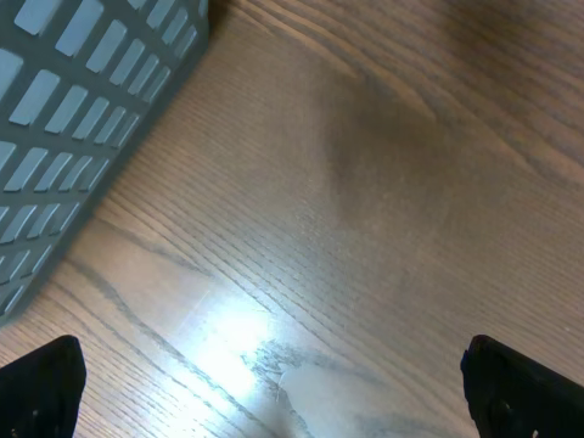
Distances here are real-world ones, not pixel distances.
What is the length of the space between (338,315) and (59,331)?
22.8cm

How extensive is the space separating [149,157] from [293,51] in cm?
13.8

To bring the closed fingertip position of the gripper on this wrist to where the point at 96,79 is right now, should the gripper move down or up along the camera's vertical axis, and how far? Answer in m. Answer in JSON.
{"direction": "up", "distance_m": 0.103}

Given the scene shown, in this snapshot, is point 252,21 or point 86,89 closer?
point 86,89

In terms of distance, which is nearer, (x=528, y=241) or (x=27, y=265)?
(x=27, y=265)

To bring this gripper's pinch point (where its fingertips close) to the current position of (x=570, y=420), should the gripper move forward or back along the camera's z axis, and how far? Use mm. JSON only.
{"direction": "back", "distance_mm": 31}

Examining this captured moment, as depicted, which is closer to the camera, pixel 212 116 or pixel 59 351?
pixel 59 351

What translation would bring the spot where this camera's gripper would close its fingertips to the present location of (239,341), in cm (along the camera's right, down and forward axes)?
(-3.4, 5.9, 20.4)

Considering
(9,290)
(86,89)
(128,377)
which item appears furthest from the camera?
(128,377)

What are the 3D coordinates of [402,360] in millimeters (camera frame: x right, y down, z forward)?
(79, 102, 288)

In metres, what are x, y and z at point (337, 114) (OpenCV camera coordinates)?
(0.033, -0.076, 0.293)

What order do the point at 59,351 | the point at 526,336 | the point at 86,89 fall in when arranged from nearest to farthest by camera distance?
the point at 59,351, the point at 86,89, the point at 526,336

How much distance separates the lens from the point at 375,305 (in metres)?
0.29

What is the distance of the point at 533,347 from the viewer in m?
0.28

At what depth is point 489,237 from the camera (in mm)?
283

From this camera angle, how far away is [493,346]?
0.282 ft

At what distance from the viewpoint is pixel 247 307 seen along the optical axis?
298 millimetres

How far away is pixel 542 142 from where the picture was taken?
28.1cm

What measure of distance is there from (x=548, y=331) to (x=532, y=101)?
159mm

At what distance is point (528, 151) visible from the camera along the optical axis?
28.1cm

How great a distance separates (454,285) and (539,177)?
0.309 feet

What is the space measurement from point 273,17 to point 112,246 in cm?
21.8

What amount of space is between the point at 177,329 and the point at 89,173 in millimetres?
135

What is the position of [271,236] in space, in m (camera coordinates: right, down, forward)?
(-0.016, 0.013, 0.297)

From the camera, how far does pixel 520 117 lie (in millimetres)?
282

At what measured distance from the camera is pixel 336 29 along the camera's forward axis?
29.4 cm

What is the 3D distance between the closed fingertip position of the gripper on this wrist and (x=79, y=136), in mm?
178
